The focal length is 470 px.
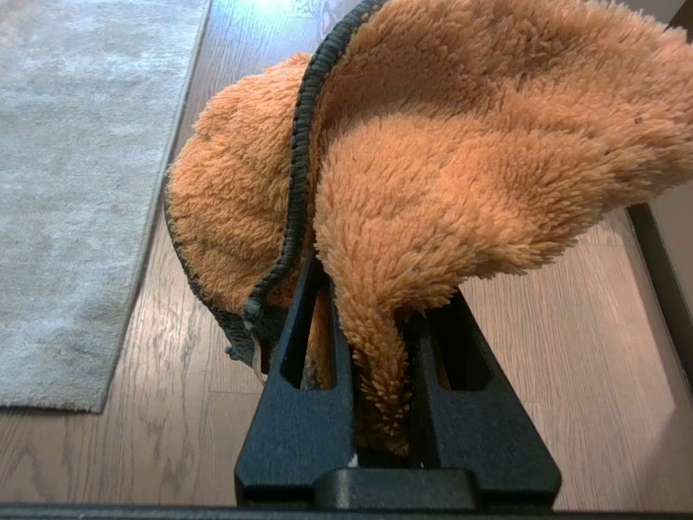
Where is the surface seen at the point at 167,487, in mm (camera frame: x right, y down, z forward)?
(-241, 305, 612)

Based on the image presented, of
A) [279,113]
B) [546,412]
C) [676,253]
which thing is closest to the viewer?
[279,113]

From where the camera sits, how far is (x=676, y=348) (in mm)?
762

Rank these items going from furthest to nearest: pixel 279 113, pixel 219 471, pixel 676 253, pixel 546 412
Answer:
pixel 676 253, pixel 546 412, pixel 219 471, pixel 279 113

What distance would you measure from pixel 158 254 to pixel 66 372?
0.23 metres

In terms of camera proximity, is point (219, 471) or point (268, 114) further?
point (219, 471)

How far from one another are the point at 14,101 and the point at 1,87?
5.2cm

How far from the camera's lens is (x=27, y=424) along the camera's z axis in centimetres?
63.2

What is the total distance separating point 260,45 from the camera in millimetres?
1061

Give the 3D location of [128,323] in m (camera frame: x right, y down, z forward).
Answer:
(-0.342, 0.100, 0.715)

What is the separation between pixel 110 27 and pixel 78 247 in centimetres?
58.9

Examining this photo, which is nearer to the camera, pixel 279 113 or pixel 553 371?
pixel 279 113

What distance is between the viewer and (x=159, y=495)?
1.981 feet

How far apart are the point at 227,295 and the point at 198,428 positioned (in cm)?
59.5

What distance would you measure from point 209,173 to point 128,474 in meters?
0.64

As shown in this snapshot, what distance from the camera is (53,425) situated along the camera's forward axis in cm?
63.4

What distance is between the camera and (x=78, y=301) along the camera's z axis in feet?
2.33

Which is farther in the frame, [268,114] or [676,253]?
[676,253]

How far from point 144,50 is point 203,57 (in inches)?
5.07

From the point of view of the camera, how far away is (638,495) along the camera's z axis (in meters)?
0.66

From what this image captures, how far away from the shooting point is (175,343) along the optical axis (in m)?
0.71

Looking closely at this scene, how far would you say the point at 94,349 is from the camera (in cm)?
67.7

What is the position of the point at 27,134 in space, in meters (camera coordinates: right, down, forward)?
(-0.616, -0.242, 0.869)
